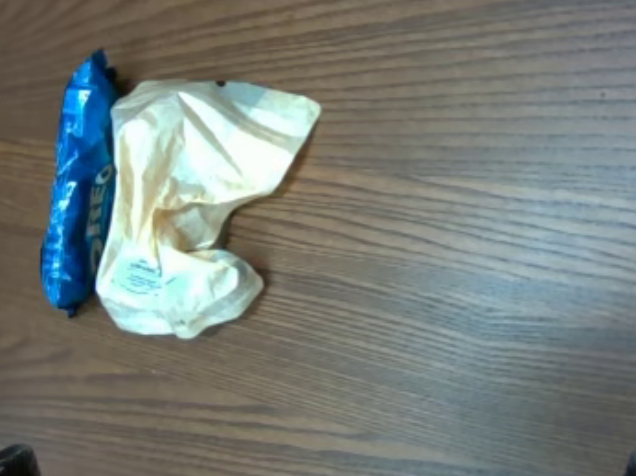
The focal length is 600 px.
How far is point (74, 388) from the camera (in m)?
0.465
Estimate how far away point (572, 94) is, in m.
0.339
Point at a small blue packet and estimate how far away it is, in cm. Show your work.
Position in the image: (85, 171)
Edges: (66, 311), (99, 50)
Size in the image = sqrt((99 - 66)^2 + (311 - 50)^2) = 263 px
Physical size: about 18.9 cm
Distance = focal length * physical size / size in the image = 600 * 18.9 / 263 = 43.1 cm
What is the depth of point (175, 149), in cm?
38.1
